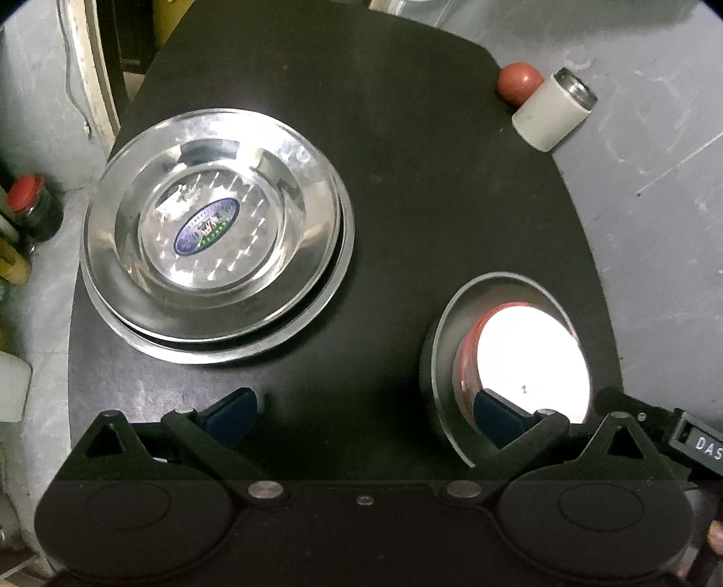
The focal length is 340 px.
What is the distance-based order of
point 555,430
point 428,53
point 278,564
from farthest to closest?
point 428,53 > point 555,430 > point 278,564

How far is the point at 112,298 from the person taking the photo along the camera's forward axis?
0.462 feet

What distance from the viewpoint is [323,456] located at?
181 mm

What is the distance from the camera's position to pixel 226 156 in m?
0.20

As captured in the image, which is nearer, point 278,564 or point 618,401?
point 278,564

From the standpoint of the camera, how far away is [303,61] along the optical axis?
10.82 inches

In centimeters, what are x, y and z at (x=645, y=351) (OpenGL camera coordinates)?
(29.3, -4.2, -26.5)

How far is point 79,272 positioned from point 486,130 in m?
0.40

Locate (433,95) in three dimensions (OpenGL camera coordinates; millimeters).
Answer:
(74, 240, -317)

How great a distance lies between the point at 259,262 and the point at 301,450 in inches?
4.41

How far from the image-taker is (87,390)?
145 mm

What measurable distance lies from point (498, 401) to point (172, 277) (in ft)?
0.59

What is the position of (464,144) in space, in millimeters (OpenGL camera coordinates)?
(98, 168, -302)

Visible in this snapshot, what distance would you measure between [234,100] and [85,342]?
223 mm

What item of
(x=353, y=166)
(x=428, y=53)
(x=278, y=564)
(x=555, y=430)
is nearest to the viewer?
(x=278, y=564)

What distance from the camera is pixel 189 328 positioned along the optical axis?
6.06 inches

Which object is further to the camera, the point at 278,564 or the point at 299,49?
the point at 299,49

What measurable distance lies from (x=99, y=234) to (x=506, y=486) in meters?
0.22

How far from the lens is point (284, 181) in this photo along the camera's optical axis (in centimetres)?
20.3

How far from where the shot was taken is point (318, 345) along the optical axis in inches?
7.85

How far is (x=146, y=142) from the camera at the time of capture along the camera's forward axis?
0.17m

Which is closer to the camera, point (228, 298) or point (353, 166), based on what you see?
point (228, 298)

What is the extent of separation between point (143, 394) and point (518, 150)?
0.42m
